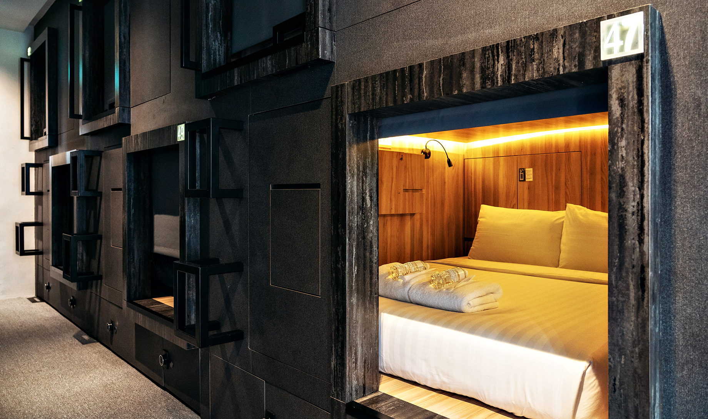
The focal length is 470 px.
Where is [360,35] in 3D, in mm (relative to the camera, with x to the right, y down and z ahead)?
(23, -644, 1751)

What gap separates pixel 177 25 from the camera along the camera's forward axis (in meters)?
2.84

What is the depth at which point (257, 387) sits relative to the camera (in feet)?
7.43

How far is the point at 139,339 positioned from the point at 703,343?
3.35m

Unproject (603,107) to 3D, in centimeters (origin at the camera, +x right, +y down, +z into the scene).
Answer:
(66, -27, 126)

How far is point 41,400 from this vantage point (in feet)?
9.40

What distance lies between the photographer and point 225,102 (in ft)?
8.17

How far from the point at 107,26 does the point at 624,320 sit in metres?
4.30

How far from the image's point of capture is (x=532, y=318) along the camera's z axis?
6.44ft

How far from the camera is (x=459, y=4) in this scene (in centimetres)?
142

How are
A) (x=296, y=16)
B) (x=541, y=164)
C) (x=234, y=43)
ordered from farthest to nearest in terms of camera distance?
(x=541, y=164), (x=234, y=43), (x=296, y=16)

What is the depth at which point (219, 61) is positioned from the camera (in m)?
2.53

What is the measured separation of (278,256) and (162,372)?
5.13ft

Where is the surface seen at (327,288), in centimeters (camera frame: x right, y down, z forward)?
(-11, 31, 188)

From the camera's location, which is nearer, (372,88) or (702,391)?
(702,391)

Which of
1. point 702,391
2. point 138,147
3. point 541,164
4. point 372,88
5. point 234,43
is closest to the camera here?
point 702,391

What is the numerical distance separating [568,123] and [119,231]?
3.39 metres

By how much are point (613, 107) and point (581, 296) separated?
1657 mm

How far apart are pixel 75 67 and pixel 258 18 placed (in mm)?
3005

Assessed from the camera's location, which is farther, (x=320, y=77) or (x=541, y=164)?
(x=541, y=164)

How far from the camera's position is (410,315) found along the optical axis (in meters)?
2.08

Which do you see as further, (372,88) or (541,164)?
(541,164)

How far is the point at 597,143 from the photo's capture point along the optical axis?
343 cm
